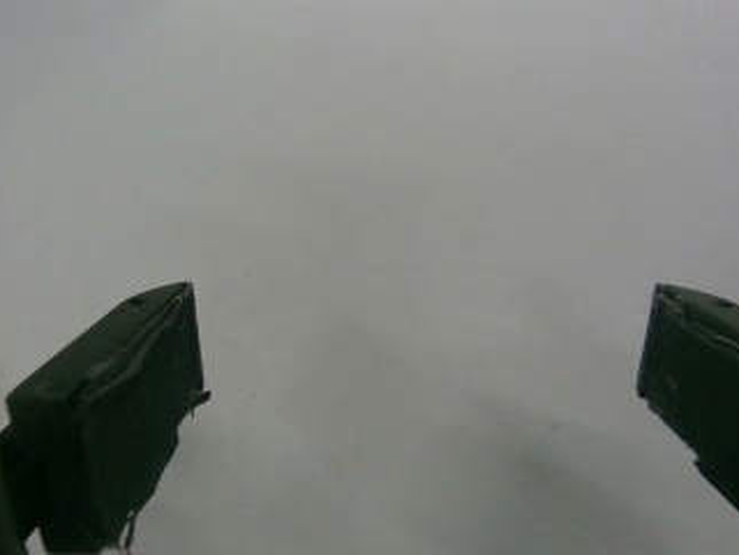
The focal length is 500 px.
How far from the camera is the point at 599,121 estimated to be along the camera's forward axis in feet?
0.611

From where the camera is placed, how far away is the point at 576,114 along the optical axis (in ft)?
0.616

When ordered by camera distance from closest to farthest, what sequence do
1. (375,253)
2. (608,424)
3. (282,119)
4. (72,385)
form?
1. (72,385)
2. (608,424)
3. (375,253)
4. (282,119)

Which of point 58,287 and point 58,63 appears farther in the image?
point 58,63

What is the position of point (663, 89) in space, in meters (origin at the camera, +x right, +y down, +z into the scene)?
(0.118, -0.076, 0.199)

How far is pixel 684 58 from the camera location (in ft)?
0.690

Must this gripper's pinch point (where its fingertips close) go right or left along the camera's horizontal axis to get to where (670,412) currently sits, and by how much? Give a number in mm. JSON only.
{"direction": "right", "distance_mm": 40}

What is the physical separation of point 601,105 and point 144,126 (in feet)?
0.558

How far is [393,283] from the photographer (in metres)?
0.145

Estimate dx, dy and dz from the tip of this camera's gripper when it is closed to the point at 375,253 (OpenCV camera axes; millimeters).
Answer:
(-8, -14, 38)

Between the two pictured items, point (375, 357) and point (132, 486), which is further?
point (375, 357)

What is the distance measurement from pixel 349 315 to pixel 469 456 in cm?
4.8

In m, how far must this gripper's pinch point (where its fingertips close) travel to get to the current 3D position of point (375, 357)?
0.027

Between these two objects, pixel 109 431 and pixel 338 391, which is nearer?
pixel 109 431

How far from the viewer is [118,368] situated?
0.068m

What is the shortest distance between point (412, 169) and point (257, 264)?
61 millimetres

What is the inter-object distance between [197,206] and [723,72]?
0.716ft

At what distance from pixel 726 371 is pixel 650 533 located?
0.202 feet

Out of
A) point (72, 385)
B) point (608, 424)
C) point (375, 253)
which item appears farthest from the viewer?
point (375, 253)

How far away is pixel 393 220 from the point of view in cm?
15.7

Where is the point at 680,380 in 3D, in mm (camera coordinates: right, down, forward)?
(50, 17, 80)

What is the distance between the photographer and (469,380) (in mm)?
130

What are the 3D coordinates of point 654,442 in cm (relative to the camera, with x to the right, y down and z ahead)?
(7.1, 4.1, 12.3)

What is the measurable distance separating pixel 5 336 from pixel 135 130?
0.081 metres

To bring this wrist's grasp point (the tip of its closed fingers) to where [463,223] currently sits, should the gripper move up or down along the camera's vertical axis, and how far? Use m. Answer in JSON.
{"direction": "up", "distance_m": 0.024}

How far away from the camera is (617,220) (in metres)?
0.161

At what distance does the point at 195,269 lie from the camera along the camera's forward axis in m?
0.146
